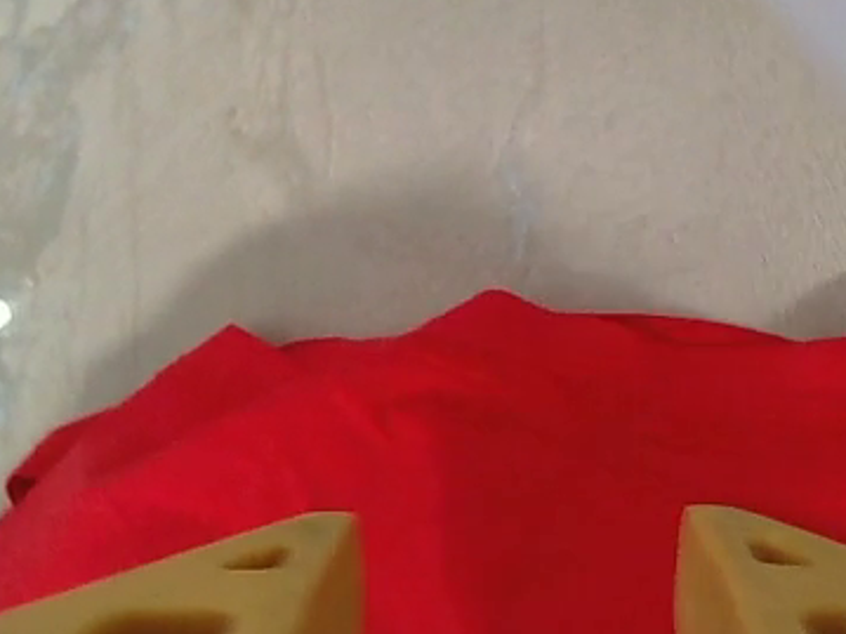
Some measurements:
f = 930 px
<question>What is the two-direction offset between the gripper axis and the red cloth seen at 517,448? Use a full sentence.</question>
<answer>The alignment correction needed for the red cloth seen at 517,448 in the gripper frame is 0.1 cm to the left and 4.0 cm down.</answer>
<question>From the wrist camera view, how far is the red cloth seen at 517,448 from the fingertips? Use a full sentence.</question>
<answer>The red cloth seen at 517,448 is located 7.5 cm from the end effector's fingertips.</answer>
